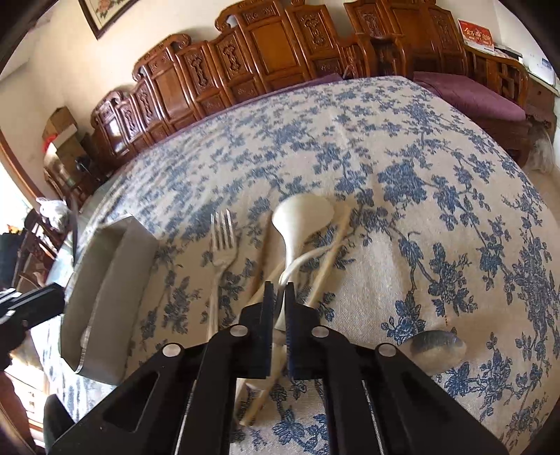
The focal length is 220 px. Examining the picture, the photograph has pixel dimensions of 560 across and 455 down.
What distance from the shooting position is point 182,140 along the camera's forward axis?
0.544 m

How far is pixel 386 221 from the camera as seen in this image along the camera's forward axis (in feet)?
0.538

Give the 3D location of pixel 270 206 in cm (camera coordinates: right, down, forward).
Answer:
(-0.8, -3.1, 22.4)

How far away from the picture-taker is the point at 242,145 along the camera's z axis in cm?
35.1

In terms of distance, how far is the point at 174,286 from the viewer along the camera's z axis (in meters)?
0.200

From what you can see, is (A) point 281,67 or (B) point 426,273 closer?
(B) point 426,273

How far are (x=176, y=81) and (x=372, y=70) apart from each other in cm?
117.4

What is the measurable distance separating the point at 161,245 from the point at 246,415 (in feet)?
0.737

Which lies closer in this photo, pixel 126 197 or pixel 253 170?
pixel 253 170

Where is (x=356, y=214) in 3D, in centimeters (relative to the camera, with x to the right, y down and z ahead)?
(6.8, -1.9, 18.0)

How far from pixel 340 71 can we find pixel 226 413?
4.193 ft

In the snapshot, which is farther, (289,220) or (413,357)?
(289,220)

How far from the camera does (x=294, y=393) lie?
0.362ft

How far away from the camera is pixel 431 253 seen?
133 mm

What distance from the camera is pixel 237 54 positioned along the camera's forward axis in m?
0.868

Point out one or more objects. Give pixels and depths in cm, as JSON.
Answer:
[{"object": "white spoon", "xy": [302, 214], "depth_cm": 17.6}, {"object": "fork", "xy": [222, 242], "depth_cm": 21.5}]

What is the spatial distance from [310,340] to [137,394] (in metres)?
0.065

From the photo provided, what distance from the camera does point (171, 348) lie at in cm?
6.3
